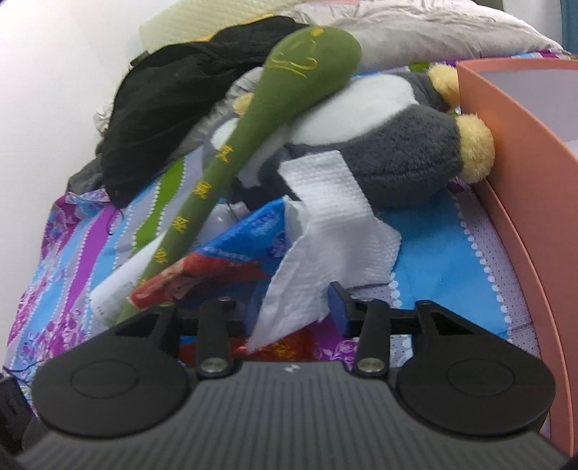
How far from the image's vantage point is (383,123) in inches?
7.29

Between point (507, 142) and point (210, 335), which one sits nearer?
point (210, 335)

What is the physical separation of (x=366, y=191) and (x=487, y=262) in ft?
0.382

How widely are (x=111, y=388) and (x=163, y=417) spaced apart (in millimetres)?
15

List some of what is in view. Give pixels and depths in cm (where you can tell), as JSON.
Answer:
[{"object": "orange box", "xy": [524, 181]}, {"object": "loose white tissue sheet", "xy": [332, 231], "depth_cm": 16.7}, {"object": "black garment", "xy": [173, 109], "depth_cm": 41.4}]

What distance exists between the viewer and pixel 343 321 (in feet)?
0.326

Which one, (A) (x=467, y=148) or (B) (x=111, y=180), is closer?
(A) (x=467, y=148)

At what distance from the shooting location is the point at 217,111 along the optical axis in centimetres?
44.9

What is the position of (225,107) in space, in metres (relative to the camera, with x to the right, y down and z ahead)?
(-0.123, -0.210, 0.444)

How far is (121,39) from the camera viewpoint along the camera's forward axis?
4.157 ft

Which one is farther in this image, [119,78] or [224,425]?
[119,78]

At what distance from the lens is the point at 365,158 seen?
0.187m

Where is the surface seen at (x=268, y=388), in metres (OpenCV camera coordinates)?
(-0.005, 0.035, 0.049)

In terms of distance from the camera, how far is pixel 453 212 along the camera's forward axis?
0.708 feet

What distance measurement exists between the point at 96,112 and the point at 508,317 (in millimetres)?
2046

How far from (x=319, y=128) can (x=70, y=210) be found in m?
0.721

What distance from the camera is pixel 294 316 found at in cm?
15.3

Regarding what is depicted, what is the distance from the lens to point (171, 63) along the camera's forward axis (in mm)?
428
